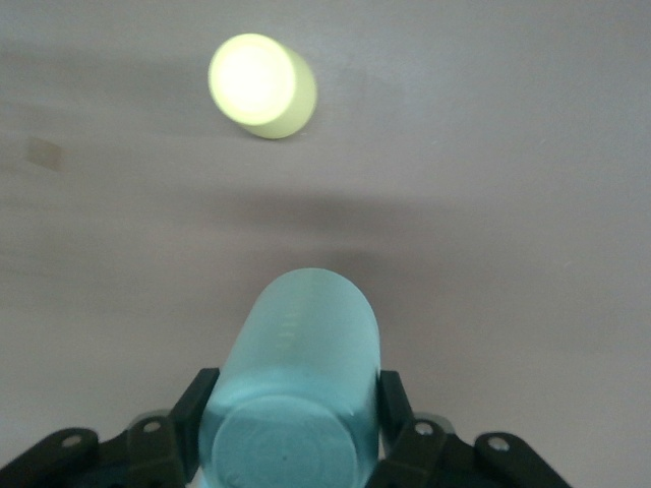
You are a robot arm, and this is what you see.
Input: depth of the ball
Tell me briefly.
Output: I don't see the ball anywhere in the frame.
Input: Is there a yellow cup in this image?
Output: yes
